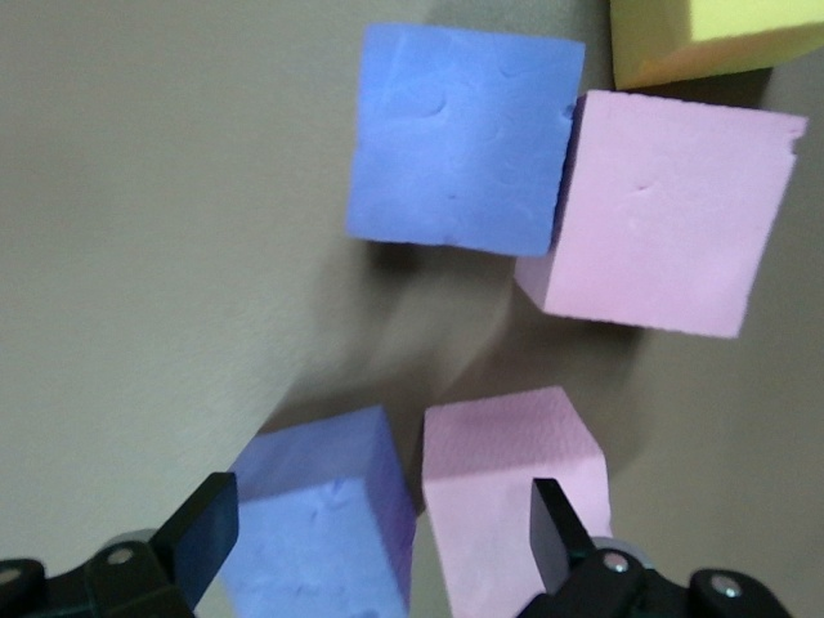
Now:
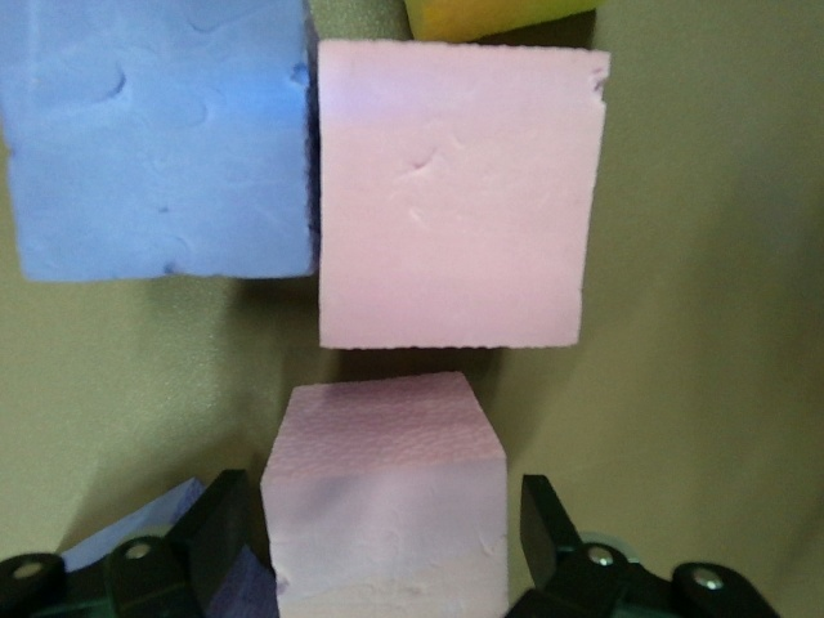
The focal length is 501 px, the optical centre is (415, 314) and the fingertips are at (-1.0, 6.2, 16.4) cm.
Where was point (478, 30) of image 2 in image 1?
[673, 78]
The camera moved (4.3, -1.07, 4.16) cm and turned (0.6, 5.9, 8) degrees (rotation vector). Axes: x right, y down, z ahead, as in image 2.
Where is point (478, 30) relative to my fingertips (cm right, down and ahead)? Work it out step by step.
Same point in image 1: (673, 78)
Lens distortion: small
Without the rotation = (673, 78) rotated by (-0.6, -5.9, -8) degrees = (577, 66)
Shift in x = 577 - 478 = 99 px
Pixels from centre = 577 - 415 = 162 px
Depth = (focal length · move right - pixels from centre · move ahead) / shift = (501 · 4.3 - 162 · 4.16) / 99 = (2154.3 - 673.92) / 99 = 1480.38 / 99 = 15.0 cm
Right of the camera ≈ 1.9 cm
Down from the camera ≈ -8.7 cm
Offset = (right, down, depth) - fingertips = (1.9, -8.7, 15.0) - (-1.0, 6.2, 16.4) = (2.9, -14.9, -1.4) cm
Would the fingertips close on that exact spot? no
